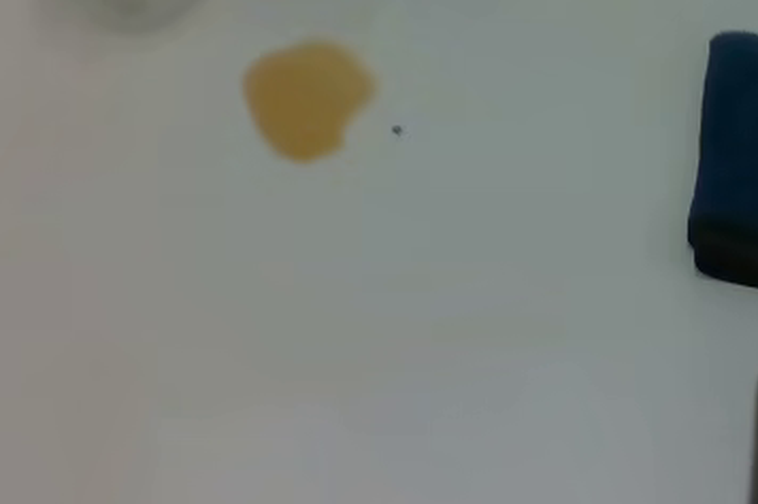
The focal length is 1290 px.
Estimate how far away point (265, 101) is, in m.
0.596
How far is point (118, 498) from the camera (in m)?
0.495
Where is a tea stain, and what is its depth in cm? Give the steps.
Pixel: (303, 90)
Opposite edges: (264, 138), (348, 54)
Size in the image = sqrt((348 - 264)^2 + (138 - 54)^2) = 119 px
Physical size: about 5.6 cm
Distance = focal length * physical size / size in the image = 1290 * 5.6 / 119 = 60.7 cm
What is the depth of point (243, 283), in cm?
54.3
